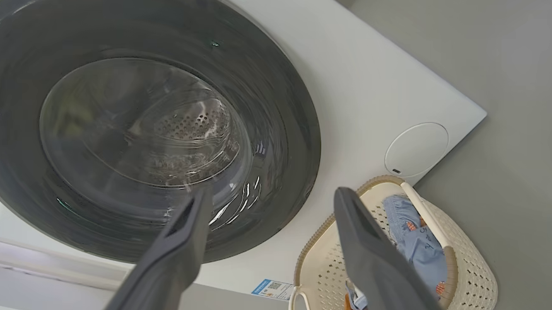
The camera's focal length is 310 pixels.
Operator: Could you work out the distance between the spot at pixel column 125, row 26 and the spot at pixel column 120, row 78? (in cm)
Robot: 9.5
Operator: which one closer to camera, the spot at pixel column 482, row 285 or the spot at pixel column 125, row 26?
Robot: spot at pixel column 125, row 26
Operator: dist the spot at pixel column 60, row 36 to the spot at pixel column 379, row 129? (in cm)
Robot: 42.6
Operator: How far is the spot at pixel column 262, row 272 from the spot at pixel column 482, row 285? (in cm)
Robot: 40.2
